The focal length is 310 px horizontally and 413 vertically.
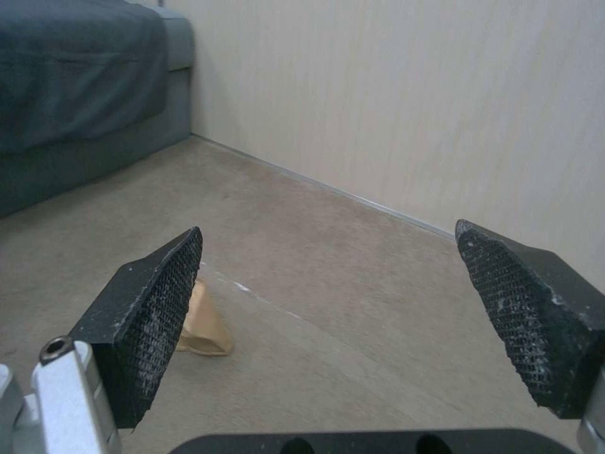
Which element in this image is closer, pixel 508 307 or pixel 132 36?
pixel 508 307

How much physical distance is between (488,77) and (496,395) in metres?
0.49

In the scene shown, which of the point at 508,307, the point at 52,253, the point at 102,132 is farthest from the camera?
the point at 102,132

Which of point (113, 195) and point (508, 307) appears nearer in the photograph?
point (508, 307)

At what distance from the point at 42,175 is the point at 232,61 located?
52.1cm

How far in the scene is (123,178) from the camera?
0.80m

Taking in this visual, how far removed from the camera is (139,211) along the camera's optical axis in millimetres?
716

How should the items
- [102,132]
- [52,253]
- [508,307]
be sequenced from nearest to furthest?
[508,307], [52,253], [102,132]

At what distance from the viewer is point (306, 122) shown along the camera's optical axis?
2.915ft

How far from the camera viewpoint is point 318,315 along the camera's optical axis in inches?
22.38

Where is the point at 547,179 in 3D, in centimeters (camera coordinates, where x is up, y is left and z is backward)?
(8.5, -56.4, -70.1)

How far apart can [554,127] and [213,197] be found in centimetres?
79.1

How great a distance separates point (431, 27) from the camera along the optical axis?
0.68 m

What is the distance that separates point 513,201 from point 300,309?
22.53 inches

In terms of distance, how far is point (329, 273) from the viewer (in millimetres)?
652

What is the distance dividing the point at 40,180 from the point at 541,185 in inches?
45.63

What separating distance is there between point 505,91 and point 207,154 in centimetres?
80.3

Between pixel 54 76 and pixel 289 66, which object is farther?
pixel 289 66

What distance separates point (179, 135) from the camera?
1.02m

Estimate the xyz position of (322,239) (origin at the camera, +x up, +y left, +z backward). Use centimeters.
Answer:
(-2.1, -4.7, -73.0)

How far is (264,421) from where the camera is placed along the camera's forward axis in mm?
424

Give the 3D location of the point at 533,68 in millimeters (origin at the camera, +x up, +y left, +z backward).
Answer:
(251, -482, -635)

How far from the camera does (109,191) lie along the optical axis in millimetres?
752
